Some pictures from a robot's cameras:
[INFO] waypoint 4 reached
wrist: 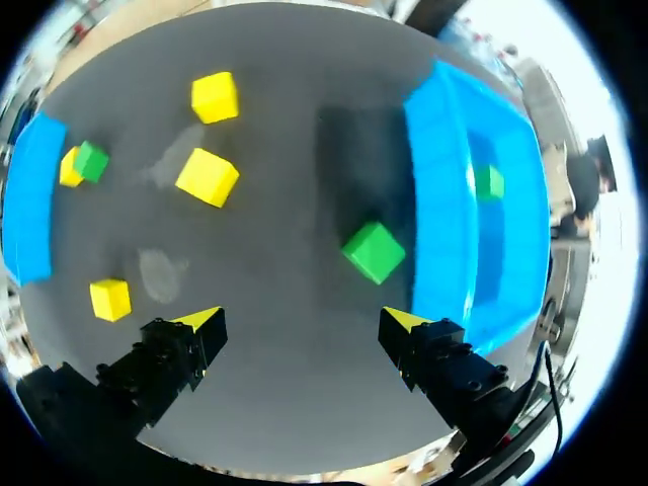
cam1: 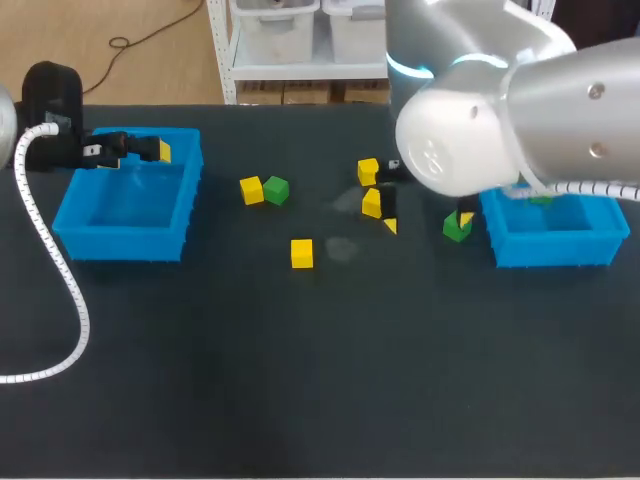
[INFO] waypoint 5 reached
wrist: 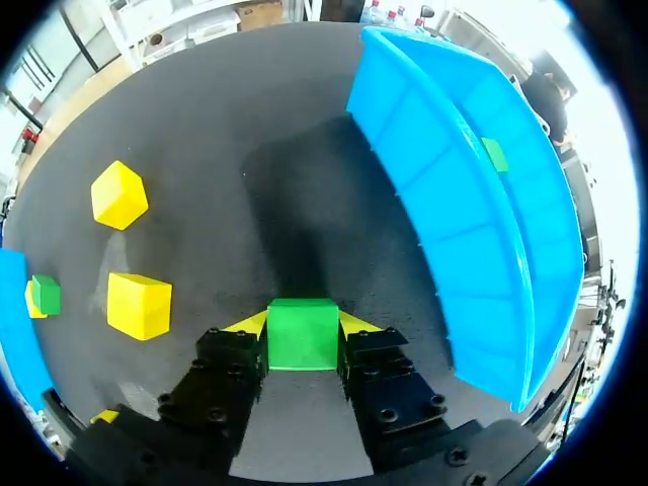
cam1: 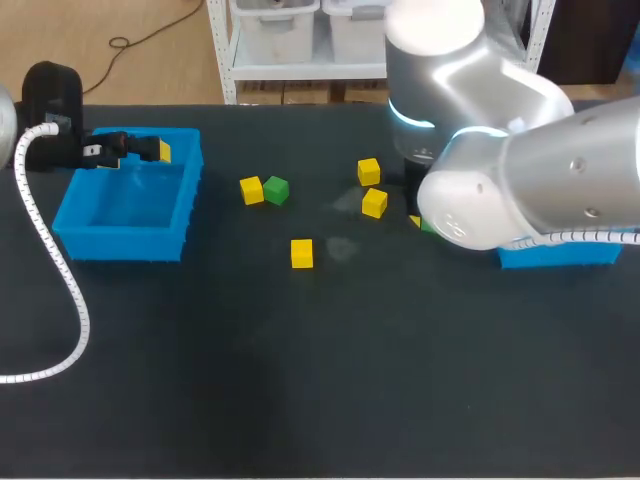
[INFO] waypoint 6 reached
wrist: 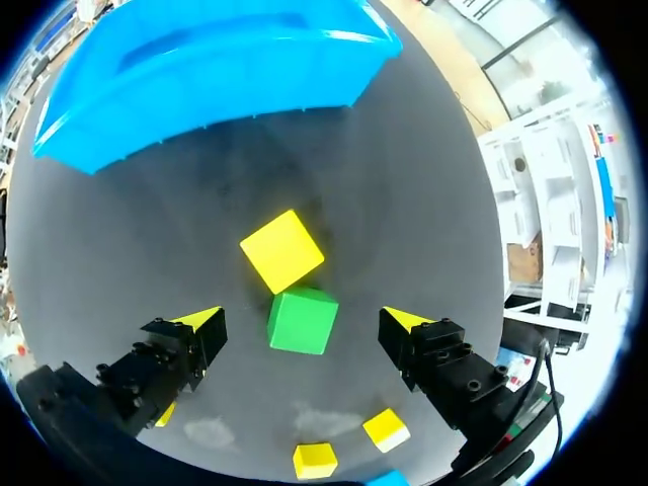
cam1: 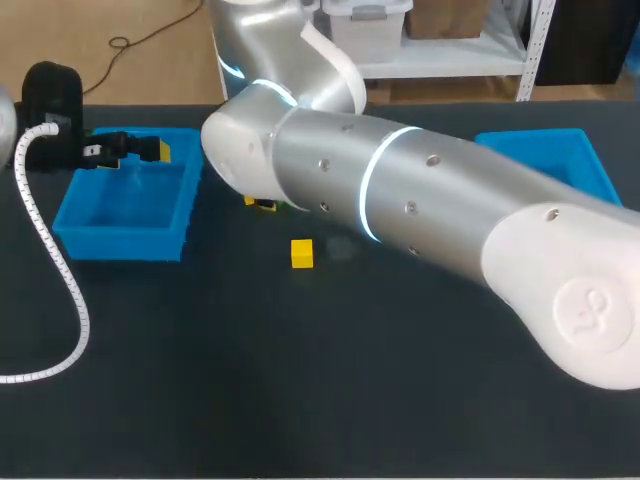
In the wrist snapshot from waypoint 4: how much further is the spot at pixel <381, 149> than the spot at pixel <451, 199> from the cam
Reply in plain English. 45 millimetres behind.
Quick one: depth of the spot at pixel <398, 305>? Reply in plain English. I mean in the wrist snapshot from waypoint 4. About 168 millimetres.
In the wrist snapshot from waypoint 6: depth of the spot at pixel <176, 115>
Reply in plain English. 94 millimetres.
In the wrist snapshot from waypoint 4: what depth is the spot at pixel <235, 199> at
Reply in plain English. 152 millimetres from the camera.
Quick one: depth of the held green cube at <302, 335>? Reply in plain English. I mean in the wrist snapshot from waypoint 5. About 90 millimetres.
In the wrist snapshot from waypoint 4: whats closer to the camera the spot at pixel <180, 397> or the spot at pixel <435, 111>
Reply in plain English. That's the spot at pixel <435, 111>.
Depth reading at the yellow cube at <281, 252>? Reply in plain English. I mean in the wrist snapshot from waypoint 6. Depth: 97 millimetres.
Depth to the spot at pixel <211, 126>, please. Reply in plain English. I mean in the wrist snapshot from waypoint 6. I'd estimate 119 millimetres.
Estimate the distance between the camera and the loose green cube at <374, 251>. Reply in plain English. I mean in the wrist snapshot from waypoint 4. Approximately 134 millimetres.
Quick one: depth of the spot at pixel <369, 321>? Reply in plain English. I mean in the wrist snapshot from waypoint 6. Maybe 131 millimetres.
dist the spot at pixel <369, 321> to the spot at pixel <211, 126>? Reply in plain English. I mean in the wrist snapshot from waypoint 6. Around 169 millimetres, point to point.
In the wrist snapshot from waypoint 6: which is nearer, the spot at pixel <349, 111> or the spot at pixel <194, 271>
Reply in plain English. Should be the spot at pixel <194, 271>.
